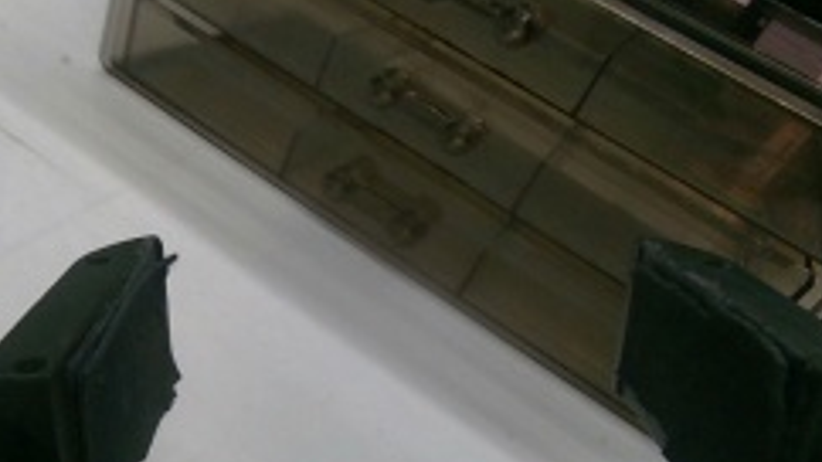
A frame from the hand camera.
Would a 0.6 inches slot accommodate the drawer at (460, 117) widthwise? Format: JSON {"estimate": false}
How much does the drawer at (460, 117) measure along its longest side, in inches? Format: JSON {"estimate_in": 2.6}
